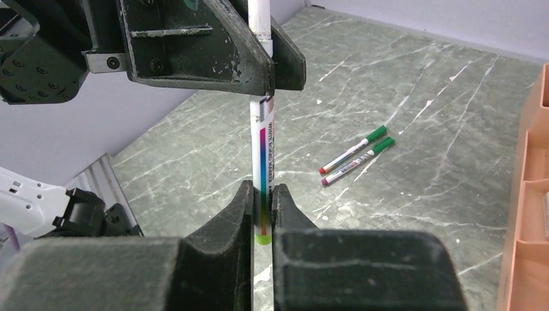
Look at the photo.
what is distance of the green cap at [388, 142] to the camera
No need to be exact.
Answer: The green cap at [388, 142] sits about 47 centimetres away.
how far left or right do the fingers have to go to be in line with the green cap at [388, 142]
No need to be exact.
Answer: I'd say 19 centimetres right.
